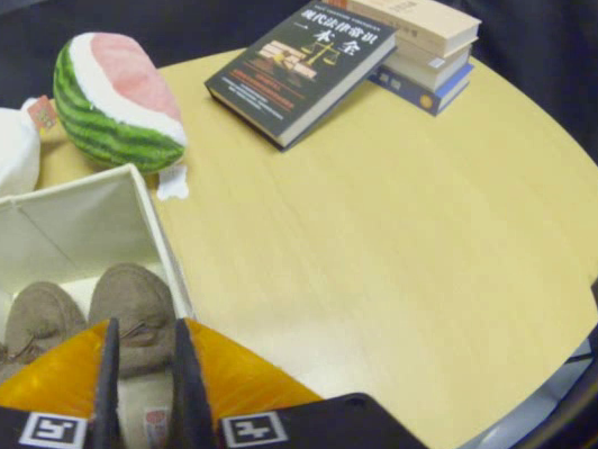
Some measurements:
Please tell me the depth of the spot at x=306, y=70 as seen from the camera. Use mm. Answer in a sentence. The depth is 467 mm.
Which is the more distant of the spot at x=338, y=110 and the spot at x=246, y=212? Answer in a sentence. It's the spot at x=338, y=110.
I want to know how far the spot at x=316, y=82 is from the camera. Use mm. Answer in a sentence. The spot at x=316, y=82 sits about 458 mm away.
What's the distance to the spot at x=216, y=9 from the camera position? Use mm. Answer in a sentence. I'd say 603 mm.
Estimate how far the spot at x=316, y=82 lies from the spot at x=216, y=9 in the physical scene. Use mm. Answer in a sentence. That's roughly 360 mm.
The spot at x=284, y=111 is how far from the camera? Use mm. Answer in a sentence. It's 450 mm away.
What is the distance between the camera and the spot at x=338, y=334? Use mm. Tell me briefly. About 329 mm.
